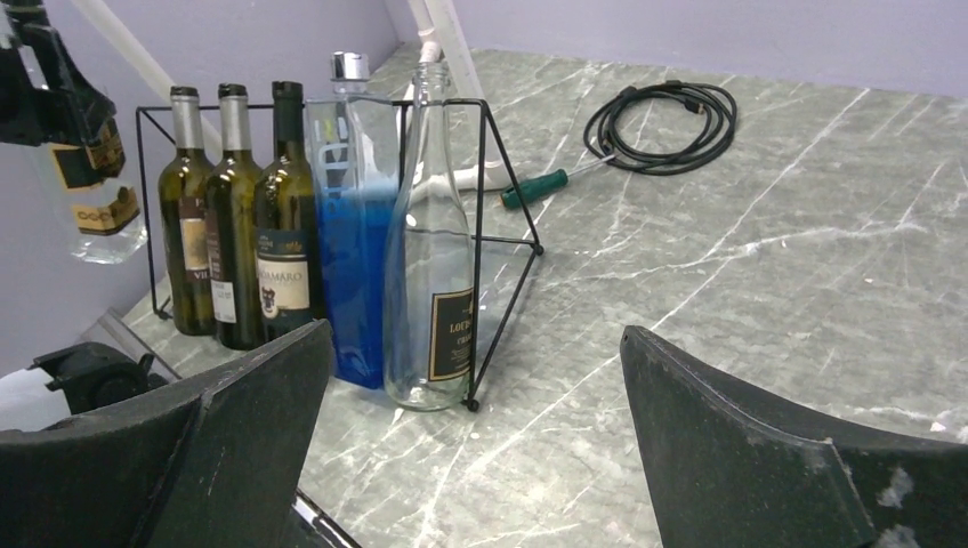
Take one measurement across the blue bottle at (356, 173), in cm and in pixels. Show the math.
Real size: about 30.7 cm
Endpoints: (342, 53), (382, 386)
Size in pixels = sqrt((382 - 342)^2 + (386 - 53)^2) = 335 px
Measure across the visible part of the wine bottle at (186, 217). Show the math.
Real size: about 29.2 cm
Endpoints: (185, 87), (187, 333)
Size in pixels = sqrt((187 - 185)^2 + (333 - 87)^2) = 246 px
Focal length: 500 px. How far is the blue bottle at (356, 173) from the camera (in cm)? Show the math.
Distance from the camera = focal length * real size / size in pixels = 500 * 30.7 / 335 = 45.8 cm
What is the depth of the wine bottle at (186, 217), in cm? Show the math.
Distance from the camera = focal length * real size / size in pixels = 500 * 29.2 / 246 = 59.3 cm
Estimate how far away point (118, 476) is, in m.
0.07
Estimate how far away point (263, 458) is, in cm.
10.6
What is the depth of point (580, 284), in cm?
53.1
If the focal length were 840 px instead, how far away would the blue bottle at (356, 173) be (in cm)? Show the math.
Distance from the camera = focal length * real size / size in pixels = 840 * 30.7 / 335 = 77.0 cm
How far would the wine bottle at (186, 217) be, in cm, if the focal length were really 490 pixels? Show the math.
Distance from the camera = focal length * real size / size in pixels = 490 * 29.2 / 246 = 58.2 cm
